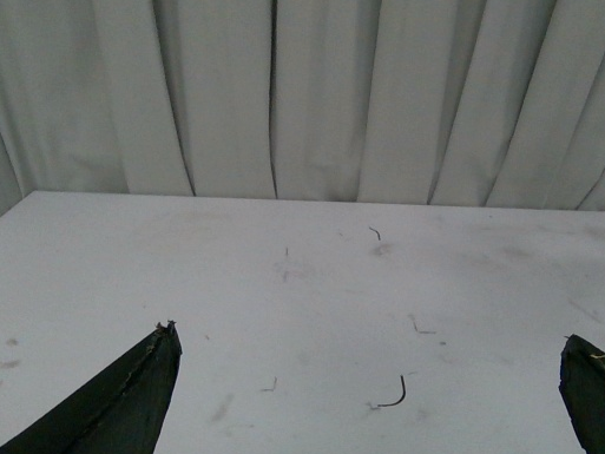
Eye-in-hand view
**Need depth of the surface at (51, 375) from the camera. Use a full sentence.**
In camera coordinates, the surface at (51, 375) has a depth of 0.416 m.

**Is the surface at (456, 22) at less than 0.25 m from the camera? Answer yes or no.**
No

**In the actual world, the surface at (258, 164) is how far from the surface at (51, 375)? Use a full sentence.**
The surface at (258, 164) and the surface at (51, 375) are 0.369 m apart.

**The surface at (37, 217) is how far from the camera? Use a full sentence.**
The surface at (37, 217) is at a depth of 0.654 m.

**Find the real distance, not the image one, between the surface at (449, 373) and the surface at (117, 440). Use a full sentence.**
The surface at (449, 373) and the surface at (117, 440) sit about 0.394 m from each other.

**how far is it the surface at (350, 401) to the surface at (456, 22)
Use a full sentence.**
The surface at (350, 401) and the surface at (456, 22) are 0.439 m apart.

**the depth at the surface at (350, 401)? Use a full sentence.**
The distance from the camera to the surface at (350, 401) is 0.393 m.

